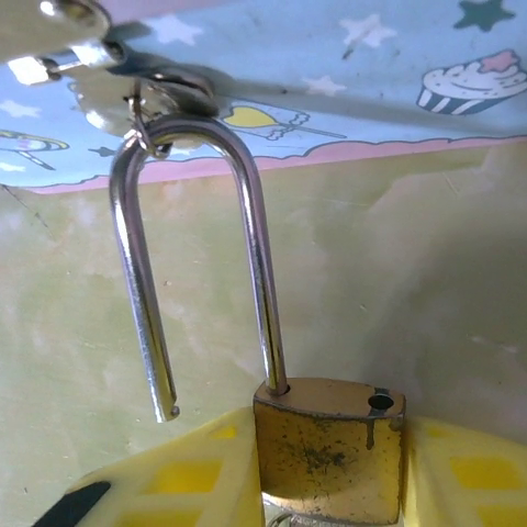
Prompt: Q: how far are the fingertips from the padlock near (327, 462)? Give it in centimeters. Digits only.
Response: 1.5

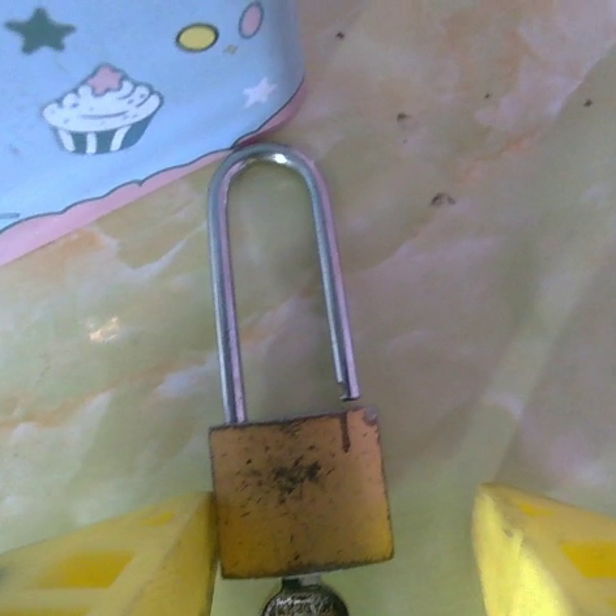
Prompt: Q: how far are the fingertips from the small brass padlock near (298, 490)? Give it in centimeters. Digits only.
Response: 1.3

